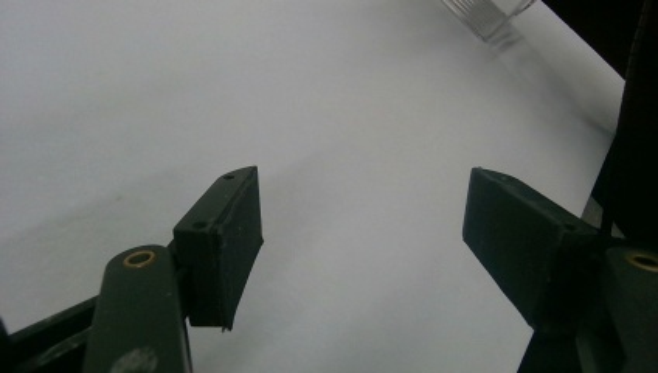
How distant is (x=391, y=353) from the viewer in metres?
0.154

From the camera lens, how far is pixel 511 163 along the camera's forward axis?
10.30 inches

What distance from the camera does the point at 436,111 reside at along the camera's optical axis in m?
0.253

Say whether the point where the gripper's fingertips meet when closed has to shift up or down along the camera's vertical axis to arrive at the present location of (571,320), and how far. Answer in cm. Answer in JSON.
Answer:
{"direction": "down", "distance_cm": 2.3}

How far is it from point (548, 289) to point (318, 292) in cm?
10.0

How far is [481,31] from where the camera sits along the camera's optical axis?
34.2cm

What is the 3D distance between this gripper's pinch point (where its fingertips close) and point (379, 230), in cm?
7.4

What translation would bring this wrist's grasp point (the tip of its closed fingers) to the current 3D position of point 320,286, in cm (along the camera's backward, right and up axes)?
(-4.3, -1.4, -4.0)

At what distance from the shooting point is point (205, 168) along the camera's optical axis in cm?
15.9

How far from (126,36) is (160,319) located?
17.6 centimetres

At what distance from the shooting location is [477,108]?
0.277 m

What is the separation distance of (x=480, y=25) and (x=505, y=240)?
1.099 ft

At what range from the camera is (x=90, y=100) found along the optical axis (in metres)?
0.152

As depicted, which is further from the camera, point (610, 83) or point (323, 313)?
point (610, 83)

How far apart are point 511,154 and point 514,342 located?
0.146 meters

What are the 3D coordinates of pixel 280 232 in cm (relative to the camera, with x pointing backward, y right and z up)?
(-16.0, -2.2, -2.2)

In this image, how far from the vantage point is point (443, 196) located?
21.4 centimetres

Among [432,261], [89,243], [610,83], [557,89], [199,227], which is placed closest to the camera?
[199,227]

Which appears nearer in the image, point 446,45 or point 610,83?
point 446,45

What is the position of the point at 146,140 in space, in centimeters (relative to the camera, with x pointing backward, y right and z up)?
(-15.4, -8.3, 2.1)

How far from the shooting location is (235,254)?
0.262 ft

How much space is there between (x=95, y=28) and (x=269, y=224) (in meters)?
0.134

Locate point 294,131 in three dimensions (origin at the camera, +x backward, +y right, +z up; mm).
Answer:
(-190, -19, 31)

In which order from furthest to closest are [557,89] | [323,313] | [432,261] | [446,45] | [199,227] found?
[557,89], [446,45], [432,261], [323,313], [199,227]

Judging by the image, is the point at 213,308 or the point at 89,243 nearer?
the point at 213,308

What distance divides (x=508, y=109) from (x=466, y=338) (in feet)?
0.695

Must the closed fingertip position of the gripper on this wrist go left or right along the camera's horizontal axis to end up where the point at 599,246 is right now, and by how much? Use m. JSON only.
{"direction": "right", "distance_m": 0.045}
